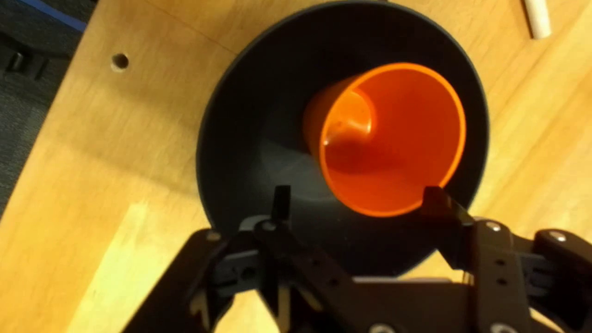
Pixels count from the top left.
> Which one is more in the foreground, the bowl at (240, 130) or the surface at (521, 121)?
bowl at (240, 130)
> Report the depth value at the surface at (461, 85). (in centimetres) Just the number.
19.4
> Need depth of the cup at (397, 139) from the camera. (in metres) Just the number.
0.227
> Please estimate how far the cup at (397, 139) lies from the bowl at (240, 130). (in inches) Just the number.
4.1
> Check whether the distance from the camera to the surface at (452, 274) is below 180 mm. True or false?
False
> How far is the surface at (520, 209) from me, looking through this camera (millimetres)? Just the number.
311
